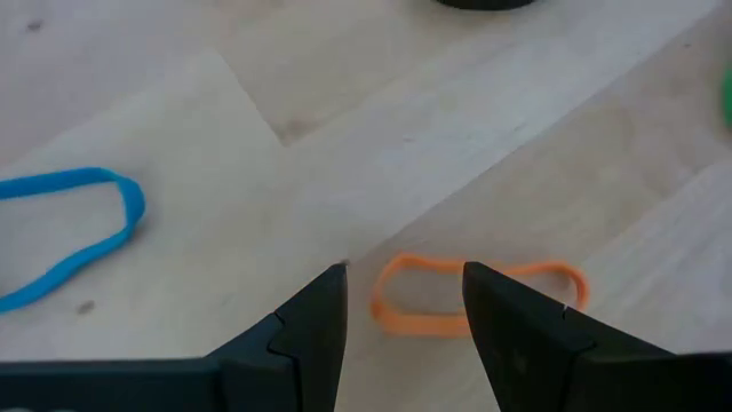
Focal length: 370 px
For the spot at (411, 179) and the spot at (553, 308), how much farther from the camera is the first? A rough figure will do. Approximately 2 inches.
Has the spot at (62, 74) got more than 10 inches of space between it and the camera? No.
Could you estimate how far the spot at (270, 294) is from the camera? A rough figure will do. Approximately 5 inches.
